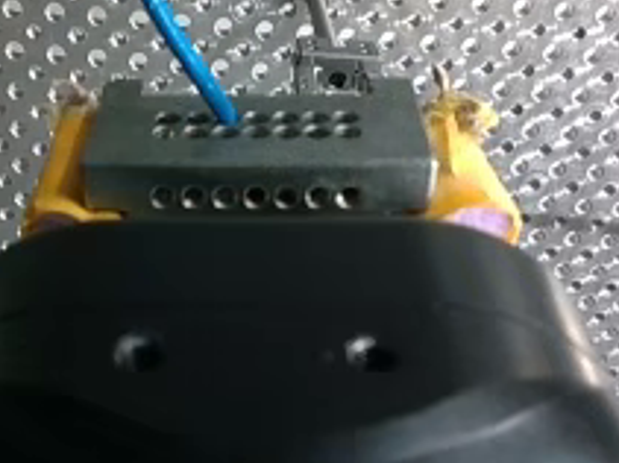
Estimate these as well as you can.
<question>how far away is pixel [514, 165] from the camera in this shot
Answer in a sentence.</question>
<answer>Pixel [514, 165] sits about 481 millimeters away.</answer>
<question>At what distance from the camera does pixel [420, 10] appear? Answer in a sentence.</question>
<answer>Its depth is about 435 millimeters.</answer>
<question>What is the distance between the camera and pixel [300, 10]? Tell me briefly.</question>
<answer>Close to 429 millimeters.</answer>
<question>Between pixel [514, 165] and pixel [33, 1], what's the distance? Answer in a sentence.</question>
<answer>They're about 258 millimeters apart.</answer>
